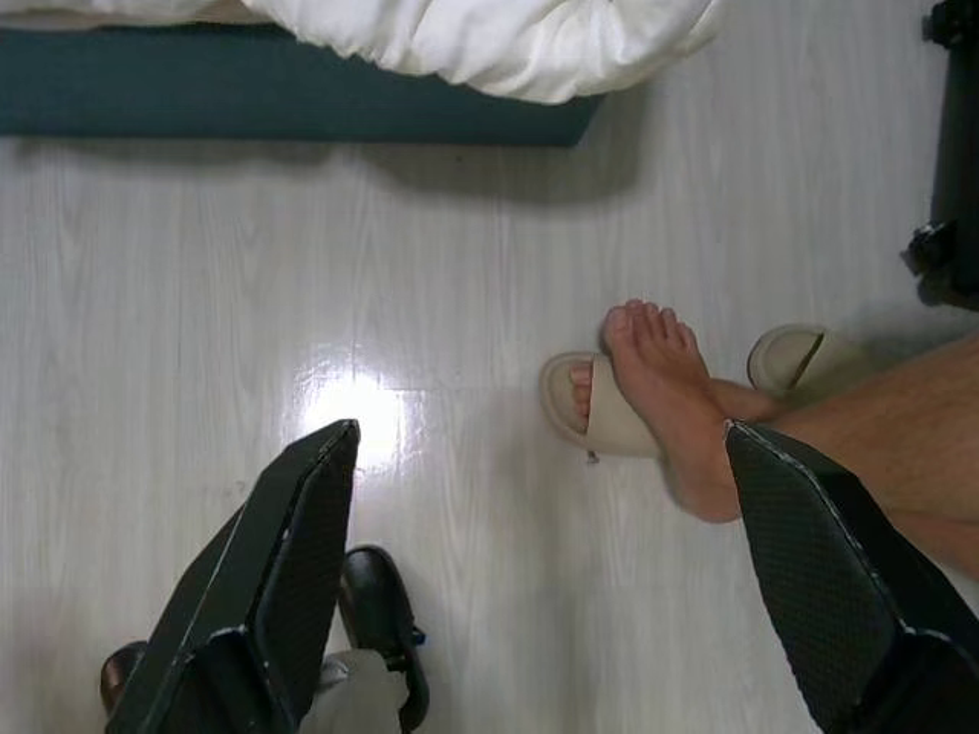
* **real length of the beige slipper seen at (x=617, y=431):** 118 millimetres
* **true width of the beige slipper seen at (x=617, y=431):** 77 millimetres
